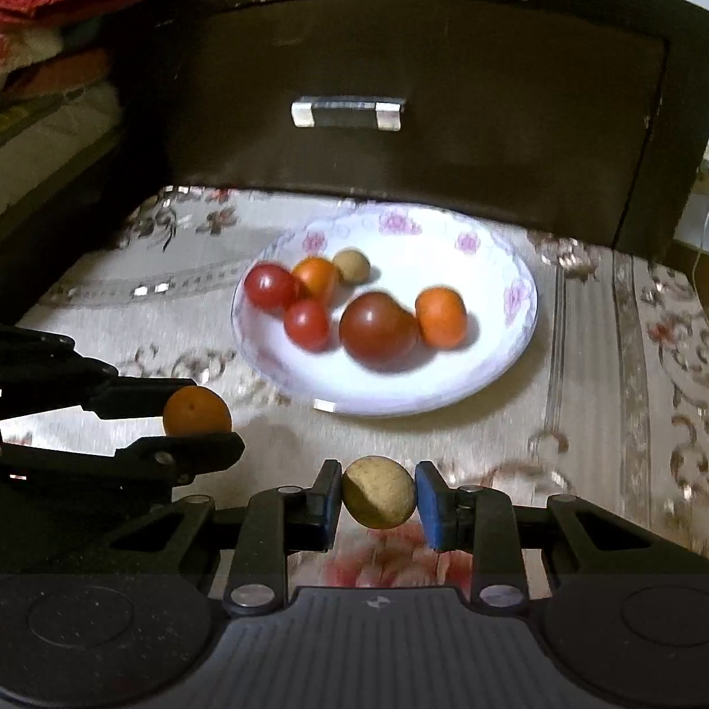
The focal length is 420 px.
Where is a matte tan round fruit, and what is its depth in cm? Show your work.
Position in the image: (379, 492)
Edges: (377, 456), (380, 529)
Size in the image = √((380 - 377)² + (529 - 456)²) = 73 px
True size ≈ 2.4 cm
Depth = focal length · true size / size in the image = 420 · 2.4 / 73 = 13.8 cm
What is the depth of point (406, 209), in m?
0.294
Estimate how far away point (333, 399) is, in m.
0.206
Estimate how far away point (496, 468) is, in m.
0.200
